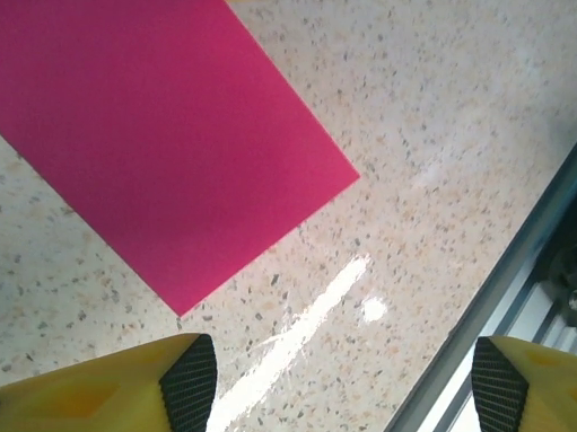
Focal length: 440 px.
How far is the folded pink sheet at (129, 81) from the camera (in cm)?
13.9
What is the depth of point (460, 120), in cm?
27.7
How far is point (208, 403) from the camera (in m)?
0.090
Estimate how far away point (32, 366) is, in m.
0.155
